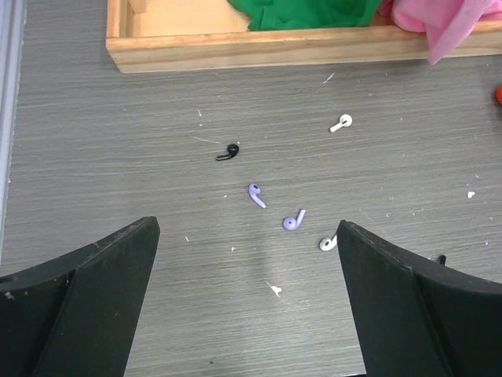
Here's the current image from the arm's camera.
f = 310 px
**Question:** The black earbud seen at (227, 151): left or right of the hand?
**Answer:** left

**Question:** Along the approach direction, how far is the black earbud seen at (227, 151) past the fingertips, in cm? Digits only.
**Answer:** 20.6

